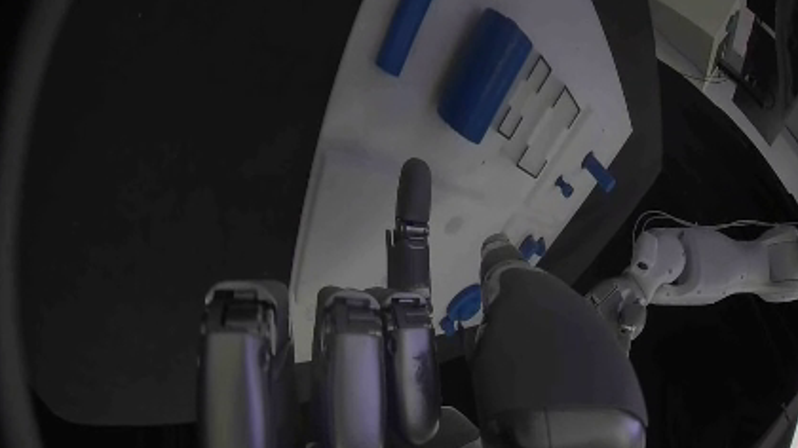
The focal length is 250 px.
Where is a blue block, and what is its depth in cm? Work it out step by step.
Position in the image: (494, 54)
Endpoints: (454, 127), (513, 21)
Apparent size = √((513 - 454)² + (127 - 21)²) = 121 px
Real size ≈ 5.9 cm
Distance = focal length × real size / apparent size = 250 × 5.9 / 121 = 12.2 cm
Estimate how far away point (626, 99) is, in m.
0.244
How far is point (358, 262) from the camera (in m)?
0.191
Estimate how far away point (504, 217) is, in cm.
27.3
